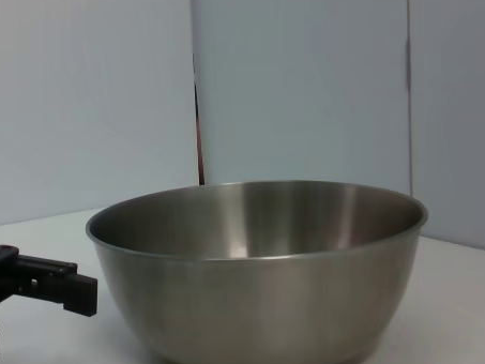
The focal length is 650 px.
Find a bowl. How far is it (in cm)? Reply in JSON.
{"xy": [258, 275], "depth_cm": 33.2}
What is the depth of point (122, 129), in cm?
93.1
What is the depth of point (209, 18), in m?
0.933
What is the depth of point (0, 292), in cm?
35.3
